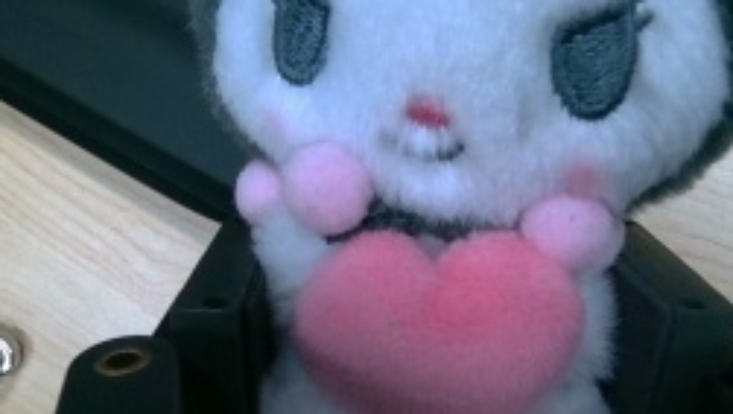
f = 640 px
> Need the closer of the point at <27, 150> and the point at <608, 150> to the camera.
The point at <608, 150>
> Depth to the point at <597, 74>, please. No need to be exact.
6 cm
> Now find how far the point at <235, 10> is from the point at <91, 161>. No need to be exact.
21 cm
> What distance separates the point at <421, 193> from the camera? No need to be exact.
7 cm
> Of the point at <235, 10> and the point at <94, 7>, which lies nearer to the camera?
The point at <235, 10>
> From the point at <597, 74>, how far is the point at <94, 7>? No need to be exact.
24 cm
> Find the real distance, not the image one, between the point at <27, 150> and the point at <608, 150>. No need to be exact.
25 cm
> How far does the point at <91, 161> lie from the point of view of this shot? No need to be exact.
25 cm
